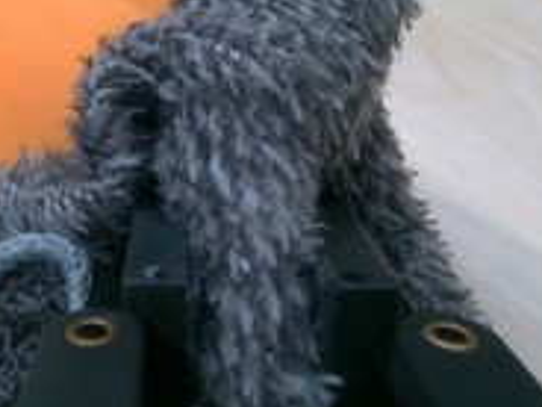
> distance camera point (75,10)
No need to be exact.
Close to 10 centimeters.
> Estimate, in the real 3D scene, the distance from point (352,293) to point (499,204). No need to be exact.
I get 12 centimeters.
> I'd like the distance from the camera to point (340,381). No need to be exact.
About 8 centimeters from the camera.
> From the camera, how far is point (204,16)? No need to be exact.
It's about 8 centimeters away.
